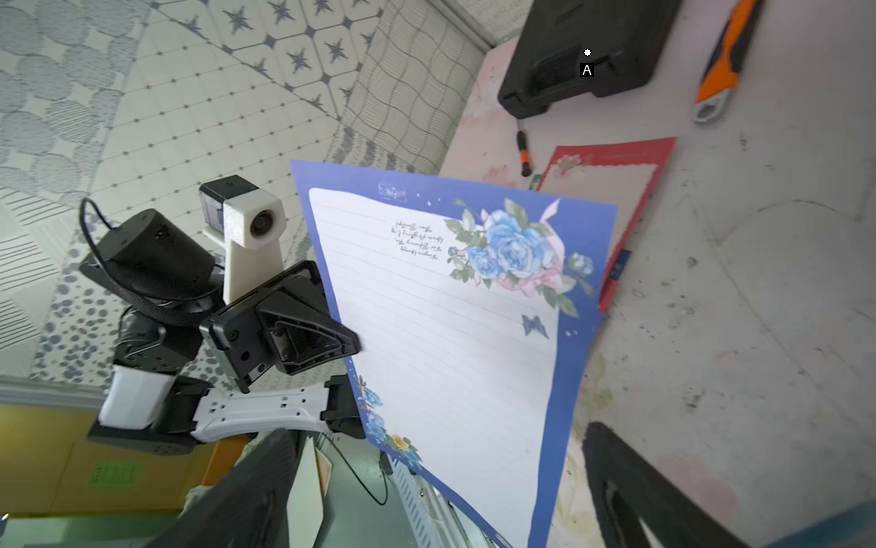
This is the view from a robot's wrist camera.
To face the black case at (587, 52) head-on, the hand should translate 18 centimeters to the right and 14 centimeters up.
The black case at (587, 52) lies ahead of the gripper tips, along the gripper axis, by 38 centimeters.
